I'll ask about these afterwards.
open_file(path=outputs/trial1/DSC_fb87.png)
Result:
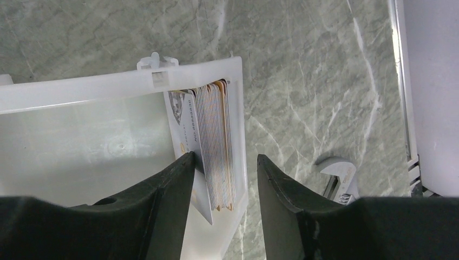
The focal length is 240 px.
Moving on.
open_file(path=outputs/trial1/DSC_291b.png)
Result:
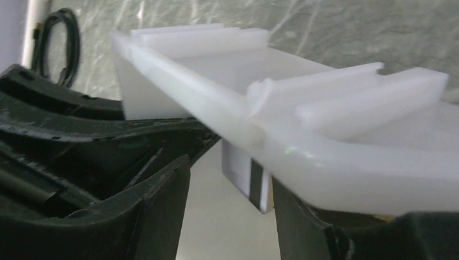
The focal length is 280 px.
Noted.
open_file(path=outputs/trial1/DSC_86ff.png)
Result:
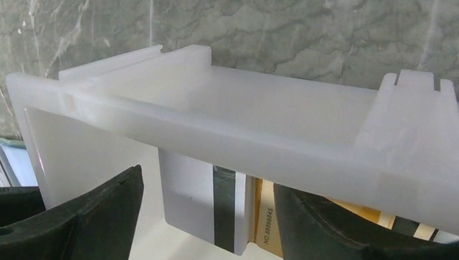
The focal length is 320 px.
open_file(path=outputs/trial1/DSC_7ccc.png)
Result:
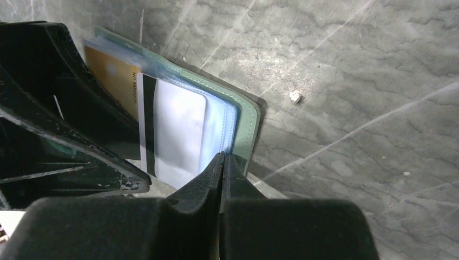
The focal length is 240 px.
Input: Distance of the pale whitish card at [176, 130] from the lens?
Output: 16.1 centimeters from the camera.
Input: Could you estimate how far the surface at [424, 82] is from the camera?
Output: The camera is 8.2 centimeters from the surface at [424, 82].
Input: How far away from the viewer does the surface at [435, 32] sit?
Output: The camera is 7.6 centimeters from the surface at [435, 32].
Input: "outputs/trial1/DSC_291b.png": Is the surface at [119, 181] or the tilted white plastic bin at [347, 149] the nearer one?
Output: The tilted white plastic bin at [347, 149] is nearer.
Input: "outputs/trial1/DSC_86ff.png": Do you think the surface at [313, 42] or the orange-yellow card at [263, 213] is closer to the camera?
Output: The surface at [313, 42], by the look of it.
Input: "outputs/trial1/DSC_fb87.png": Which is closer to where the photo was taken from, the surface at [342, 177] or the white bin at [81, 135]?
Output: The white bin at [81, 135] is in front.
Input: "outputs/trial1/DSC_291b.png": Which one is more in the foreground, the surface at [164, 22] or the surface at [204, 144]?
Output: Should be the surface at [204, 144].
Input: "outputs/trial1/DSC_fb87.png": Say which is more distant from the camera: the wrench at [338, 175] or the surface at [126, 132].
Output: It's the wrench at [338, 175].
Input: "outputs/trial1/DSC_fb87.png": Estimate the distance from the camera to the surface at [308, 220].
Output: Approximately 4.4 centimeters.
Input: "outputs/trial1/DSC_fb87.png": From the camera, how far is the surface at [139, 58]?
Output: That's 16.7 centimeters.
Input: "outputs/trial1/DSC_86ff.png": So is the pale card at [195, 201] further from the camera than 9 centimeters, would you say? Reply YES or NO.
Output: YES
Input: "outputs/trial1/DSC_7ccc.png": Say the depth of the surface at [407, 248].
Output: Around 10.8 centimeters.
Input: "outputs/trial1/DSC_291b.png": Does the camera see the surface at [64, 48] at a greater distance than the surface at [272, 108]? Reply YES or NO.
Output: YES
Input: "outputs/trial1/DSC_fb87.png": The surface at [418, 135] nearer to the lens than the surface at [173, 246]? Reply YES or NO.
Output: NO
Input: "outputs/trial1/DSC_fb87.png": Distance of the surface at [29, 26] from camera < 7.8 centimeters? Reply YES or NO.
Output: NO
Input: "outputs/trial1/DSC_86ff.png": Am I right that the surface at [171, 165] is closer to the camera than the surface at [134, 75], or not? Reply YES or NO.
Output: NO
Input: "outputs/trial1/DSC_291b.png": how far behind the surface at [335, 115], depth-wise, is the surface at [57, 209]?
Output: by 5.9 centimeters
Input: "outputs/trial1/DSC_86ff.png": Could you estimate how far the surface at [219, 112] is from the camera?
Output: Roughly 10.9 centimeters from the viewpoint.
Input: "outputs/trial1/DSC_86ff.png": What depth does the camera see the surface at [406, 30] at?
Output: I'd estimate 11.3 centimeters.
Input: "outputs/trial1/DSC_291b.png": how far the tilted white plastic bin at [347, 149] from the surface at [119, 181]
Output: 13.7 centimeters
